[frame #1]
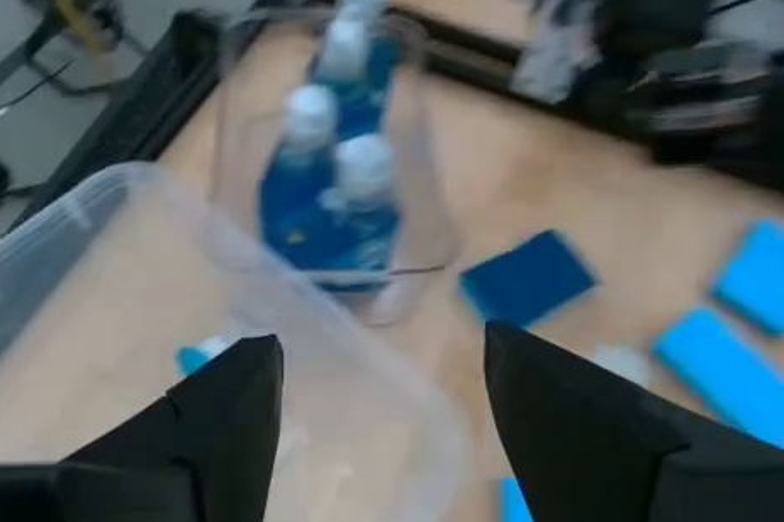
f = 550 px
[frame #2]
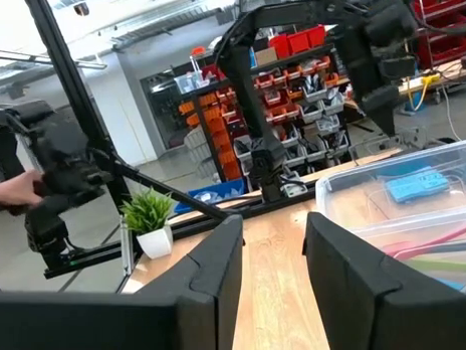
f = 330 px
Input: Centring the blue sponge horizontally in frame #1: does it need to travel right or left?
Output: Left.
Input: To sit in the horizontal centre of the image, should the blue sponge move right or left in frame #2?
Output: Left.
